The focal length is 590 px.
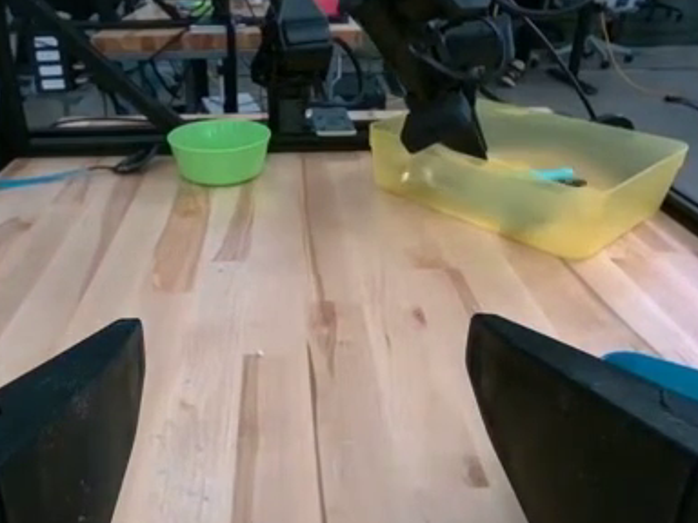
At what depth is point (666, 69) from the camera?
15.123 ft

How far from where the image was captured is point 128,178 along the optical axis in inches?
26.06

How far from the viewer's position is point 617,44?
4.898 meters

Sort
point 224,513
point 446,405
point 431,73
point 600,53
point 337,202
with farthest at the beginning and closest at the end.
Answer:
point 600,53 > point 337,202 > point 431,73 > point 446,405 > point 224,513

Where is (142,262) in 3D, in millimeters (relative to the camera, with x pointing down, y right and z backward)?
(1, -179, -496)

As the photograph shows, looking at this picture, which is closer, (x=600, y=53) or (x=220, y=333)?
(x=220, y=333)

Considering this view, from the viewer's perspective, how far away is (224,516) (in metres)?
0.289

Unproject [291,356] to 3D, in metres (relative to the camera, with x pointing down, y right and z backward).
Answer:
(0.064, -0.040, -0.400)

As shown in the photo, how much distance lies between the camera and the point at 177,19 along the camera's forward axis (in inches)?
68.17

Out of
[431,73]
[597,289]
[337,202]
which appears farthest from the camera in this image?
[337,202]

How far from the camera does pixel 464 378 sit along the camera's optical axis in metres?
0.391

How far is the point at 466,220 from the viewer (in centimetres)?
59.3

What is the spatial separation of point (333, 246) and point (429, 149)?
0.136 meters

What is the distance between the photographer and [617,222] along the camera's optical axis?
1.778ft

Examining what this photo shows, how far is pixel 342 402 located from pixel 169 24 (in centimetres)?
164.0

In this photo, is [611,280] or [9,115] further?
[9,115]

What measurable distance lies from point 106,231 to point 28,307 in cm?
13.4

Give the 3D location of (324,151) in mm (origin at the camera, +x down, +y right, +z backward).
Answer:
(-141, -33, -760)

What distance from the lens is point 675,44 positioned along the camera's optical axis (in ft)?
16.129

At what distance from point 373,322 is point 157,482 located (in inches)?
7.65

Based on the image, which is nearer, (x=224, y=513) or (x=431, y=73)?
(x=224, y=513)

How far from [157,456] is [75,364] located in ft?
0.861

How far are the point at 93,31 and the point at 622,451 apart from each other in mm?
1884
